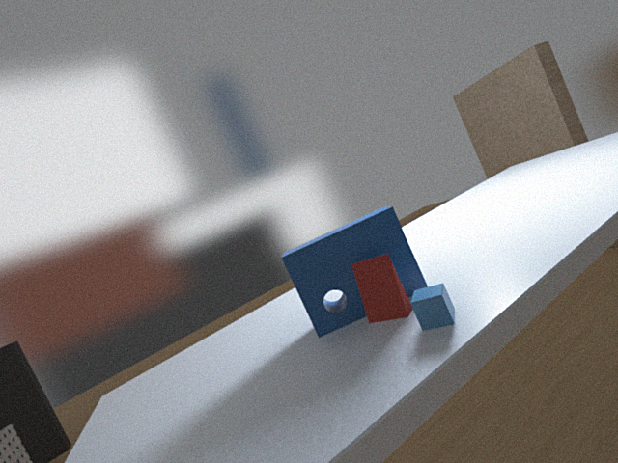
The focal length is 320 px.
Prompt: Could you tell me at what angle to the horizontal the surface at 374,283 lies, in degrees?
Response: 75

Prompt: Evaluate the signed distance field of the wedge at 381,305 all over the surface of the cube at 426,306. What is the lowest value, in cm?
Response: 2.4

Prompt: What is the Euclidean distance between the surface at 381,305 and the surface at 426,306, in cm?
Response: 8.6

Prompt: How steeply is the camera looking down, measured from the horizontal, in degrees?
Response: 3

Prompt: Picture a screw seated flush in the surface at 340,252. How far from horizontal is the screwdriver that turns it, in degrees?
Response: 0

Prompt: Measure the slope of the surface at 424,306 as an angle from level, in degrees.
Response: 89

